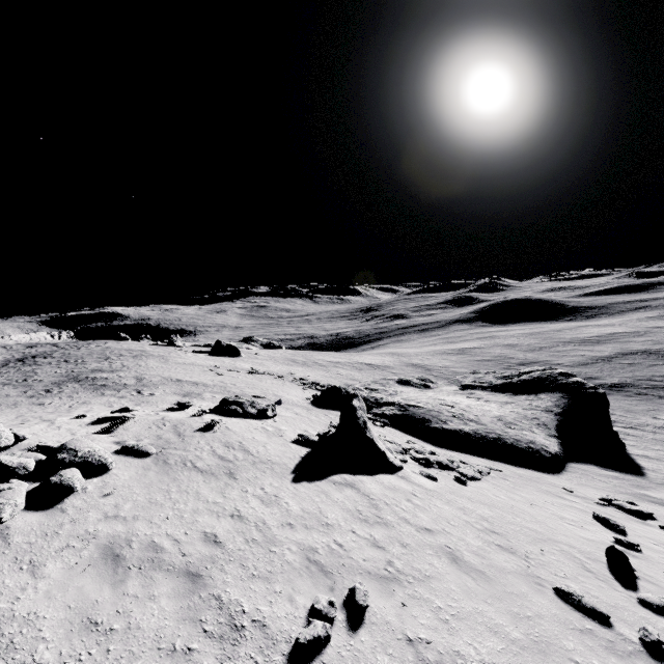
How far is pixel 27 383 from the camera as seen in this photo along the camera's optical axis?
97.2 feet

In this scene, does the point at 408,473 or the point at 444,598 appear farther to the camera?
the point at 408,473

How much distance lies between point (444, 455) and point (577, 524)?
6.24 metres

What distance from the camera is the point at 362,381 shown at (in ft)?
153

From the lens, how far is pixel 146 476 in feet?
32.8

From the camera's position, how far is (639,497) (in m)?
18.0

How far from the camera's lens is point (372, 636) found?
640 centimetres

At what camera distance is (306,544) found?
28.1ft

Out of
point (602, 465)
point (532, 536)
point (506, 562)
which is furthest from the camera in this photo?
point (602, 465)

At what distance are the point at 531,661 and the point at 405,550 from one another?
3.24 meters

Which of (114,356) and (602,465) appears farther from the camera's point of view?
(114,356)

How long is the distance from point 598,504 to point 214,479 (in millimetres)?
17976

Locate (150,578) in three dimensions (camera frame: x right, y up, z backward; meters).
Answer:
(-3.61, -4.91, -6.62)

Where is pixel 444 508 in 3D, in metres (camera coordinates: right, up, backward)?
(4.07, -6.40, -12.01)

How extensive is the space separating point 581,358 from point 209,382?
207ft

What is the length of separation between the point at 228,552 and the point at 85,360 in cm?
4458

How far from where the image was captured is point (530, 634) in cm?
710

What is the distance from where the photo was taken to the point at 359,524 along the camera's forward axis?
9797mm

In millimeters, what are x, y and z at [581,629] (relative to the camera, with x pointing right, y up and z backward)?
(5637, -6715, -7500)

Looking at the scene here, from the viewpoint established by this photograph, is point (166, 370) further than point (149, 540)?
Yes

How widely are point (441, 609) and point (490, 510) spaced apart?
6.56 m

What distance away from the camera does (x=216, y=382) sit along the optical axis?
104 ft

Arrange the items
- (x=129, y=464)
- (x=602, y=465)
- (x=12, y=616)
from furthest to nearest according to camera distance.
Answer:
1. (x=602, y=465)
2. (x=129, y=464)
3. (x=12, y=616)
